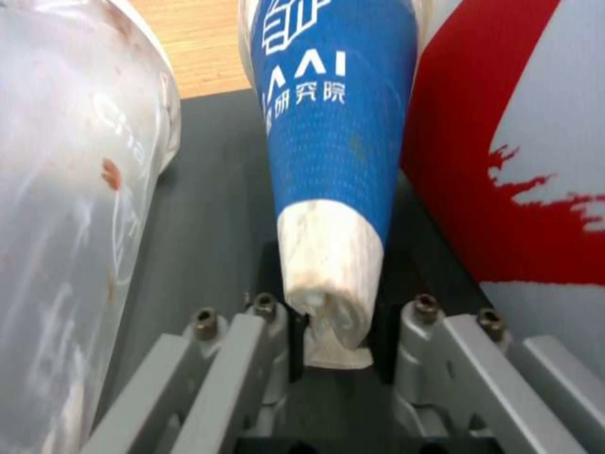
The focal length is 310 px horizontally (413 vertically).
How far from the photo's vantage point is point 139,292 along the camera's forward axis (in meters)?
0.13

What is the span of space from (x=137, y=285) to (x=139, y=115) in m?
0.06

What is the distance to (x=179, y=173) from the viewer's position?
0.18 m

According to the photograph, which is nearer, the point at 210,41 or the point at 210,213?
the point at 210,213

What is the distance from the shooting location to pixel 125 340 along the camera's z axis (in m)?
0.12

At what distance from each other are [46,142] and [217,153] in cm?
9.9

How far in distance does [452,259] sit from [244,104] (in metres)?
0.15

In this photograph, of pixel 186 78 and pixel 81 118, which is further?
pixel 186 78

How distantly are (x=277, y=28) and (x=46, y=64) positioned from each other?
0.249ft

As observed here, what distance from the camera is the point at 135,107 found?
0.418ft

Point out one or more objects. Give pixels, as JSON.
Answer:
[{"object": "tall blue paper cup", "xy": [334, 126]}]

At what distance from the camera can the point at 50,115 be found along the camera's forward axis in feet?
0.31

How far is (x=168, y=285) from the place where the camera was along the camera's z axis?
135 millimetres

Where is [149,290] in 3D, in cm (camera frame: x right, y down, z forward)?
(-6.8, 2.1, 13.4)

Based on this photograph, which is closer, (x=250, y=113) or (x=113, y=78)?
(x=113, y=78)

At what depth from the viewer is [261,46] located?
105mm

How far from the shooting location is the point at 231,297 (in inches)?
5.18

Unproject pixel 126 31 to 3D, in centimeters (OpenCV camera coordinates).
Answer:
(-7.4, -6.1, 12.7)
